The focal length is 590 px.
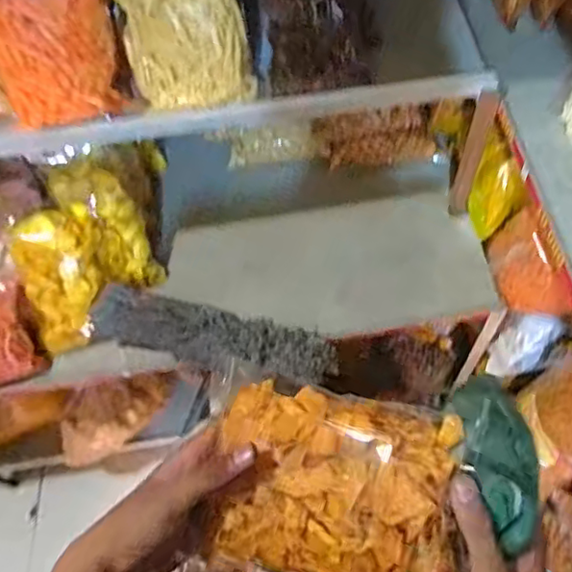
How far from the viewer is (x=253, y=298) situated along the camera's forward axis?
116.7cm

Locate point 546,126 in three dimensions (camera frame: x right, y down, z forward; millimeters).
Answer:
(377, -230, 791)

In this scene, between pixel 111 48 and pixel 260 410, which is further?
pixel 111 48

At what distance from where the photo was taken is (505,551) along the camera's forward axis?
392 millimetres

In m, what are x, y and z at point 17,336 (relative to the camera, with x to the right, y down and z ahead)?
(-0.396, 0.065, 0.987)

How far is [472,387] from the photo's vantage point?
43.7cm

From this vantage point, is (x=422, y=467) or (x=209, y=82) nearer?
(x=422, y=467)

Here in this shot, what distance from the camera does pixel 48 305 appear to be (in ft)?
3.28

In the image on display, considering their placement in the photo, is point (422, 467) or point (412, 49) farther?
point (412, 49)

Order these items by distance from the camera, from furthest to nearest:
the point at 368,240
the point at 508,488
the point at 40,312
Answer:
the point at 368,240 → the point at 40,312 → the point at 508,488

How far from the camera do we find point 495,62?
0.84m

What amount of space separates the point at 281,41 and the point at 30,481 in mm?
1169

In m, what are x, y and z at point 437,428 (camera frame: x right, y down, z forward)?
(0.103, 0.092, 0.408)

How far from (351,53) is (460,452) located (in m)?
0.58

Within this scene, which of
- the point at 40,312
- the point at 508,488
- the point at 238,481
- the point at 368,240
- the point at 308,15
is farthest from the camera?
the point at 368,240

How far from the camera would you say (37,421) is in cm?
146.1

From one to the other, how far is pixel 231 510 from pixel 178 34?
575 mm

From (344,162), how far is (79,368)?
572 mm

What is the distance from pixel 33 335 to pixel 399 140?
697 millimetres

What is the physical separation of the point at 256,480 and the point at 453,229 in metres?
0.77

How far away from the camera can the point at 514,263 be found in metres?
0.92

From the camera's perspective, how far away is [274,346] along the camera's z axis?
0.94m

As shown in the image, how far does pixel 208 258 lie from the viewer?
116.7cm
